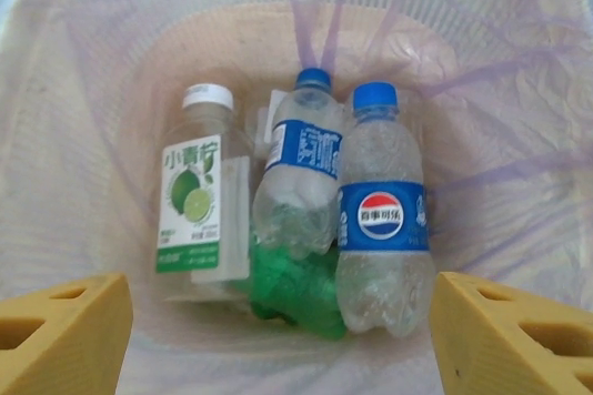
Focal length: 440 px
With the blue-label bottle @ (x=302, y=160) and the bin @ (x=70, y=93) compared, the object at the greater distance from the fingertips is the blue-label bottle.
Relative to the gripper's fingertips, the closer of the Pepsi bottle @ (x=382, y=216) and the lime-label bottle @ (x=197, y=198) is the Pepsi bottle.
